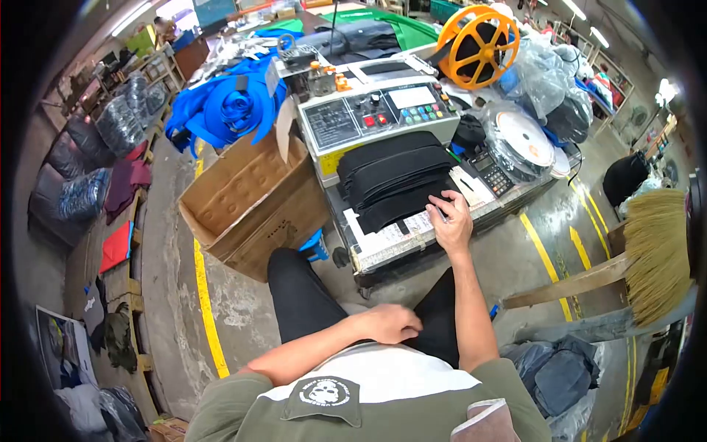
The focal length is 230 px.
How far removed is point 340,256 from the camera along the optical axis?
0.65 metres

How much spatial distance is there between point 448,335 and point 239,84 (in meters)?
1.03

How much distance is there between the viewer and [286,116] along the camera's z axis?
56.1cm

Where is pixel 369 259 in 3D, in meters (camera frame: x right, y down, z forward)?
(0.023, 0.072, 0.492)

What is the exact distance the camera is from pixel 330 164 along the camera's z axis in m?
0.50

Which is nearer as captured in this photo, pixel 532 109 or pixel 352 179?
pixel 352 179

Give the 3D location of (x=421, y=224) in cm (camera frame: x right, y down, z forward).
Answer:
(14.8, -0.6, 52.4)

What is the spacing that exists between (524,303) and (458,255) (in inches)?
42.44

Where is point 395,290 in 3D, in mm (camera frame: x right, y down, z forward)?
(189, 327, 1130)

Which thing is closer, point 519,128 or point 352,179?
point 352,179

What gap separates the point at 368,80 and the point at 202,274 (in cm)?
141.1

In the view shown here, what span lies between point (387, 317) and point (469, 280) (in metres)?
0.20

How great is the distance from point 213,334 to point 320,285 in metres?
0.98

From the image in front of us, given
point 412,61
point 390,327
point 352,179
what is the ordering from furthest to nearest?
1. point 412,61
2. point 352,179
3. point 390,327

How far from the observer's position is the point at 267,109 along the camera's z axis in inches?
24.58

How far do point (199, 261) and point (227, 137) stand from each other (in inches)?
37.99

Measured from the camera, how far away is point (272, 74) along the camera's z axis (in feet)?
1.41

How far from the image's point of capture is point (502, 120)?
0.61 metres

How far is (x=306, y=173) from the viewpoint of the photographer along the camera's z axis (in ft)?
2.15

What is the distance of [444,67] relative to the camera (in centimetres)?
61.4

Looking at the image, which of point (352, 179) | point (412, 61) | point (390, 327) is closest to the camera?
point (390, 327)

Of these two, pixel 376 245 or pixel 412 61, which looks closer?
pixel 376 245

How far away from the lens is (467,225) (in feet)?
1.55
